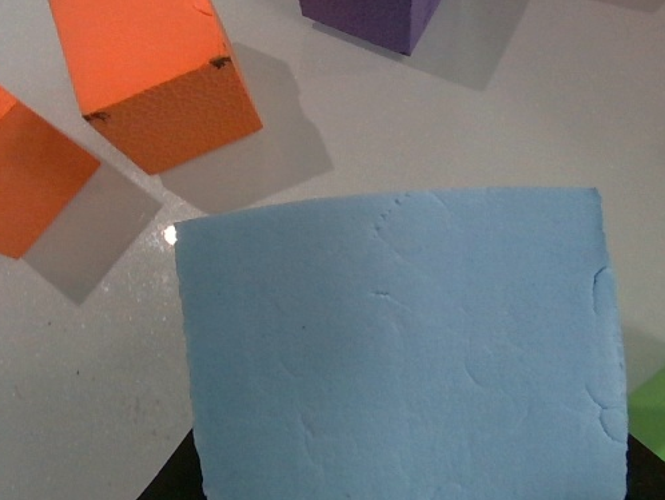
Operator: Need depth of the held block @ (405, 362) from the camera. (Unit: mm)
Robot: 66 millimetres
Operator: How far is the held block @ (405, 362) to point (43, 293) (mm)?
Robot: 225 millimetres
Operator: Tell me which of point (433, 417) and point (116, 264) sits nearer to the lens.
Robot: point (433, 417)
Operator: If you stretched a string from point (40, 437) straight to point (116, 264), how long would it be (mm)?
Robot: 79 millimetres
